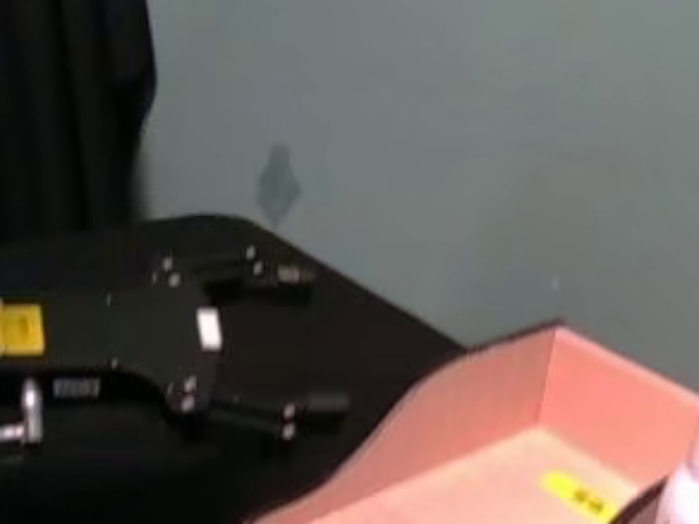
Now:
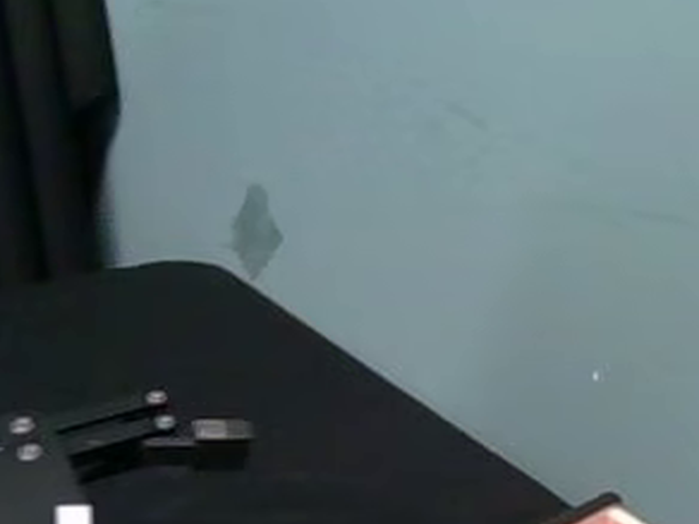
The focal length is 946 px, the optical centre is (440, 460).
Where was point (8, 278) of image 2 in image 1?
[55, 234]
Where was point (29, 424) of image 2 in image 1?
[172, 264]
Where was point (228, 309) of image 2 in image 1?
[256, 250]
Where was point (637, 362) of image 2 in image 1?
[588, 270]
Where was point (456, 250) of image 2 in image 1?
[448, 191]
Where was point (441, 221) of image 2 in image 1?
[436, 169]
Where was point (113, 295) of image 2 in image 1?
[160, 238]
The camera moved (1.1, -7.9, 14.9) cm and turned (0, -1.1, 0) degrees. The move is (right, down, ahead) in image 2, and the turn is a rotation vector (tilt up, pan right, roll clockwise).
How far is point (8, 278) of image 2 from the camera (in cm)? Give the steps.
Same point in image 1: (55, 234)
Lens distortion: small
Corrected for the turn = (55, 234) rotated by (0, 1.1, 0) degrees = (76, 236)
Disparity in x = 76 - 8 = 68 px
Pixels from centre = 76 - 440 = -364 px
Depth = (focal length · move right - pixels from centre · move ahead) / disparity = (946 · 1.1 - (-364) · 14.9) / 68 = (1040.6 - (-5423.6)) / 68 = 6464.2 / 68 = 95.1 cm
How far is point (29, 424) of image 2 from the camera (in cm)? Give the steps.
Same point in image 1: (172, 264)
Lens distortion: small
Corrected for the turn = (172, 264) rotated by (0, 1.1, 0) degrees = (192, 265)
Disparity in x = 192 - 29 = 163 px
Pixels from centre = 192 - 440 = -248 px
Depth = (focal length · move right - pixels from centre · move ahead) / disparity = (946 · 1.1 - (-248) · 14.9) / 163 = (1040.6 - (-3695.2)) / 163 = 4735.8 / 163 = 29.1 cm
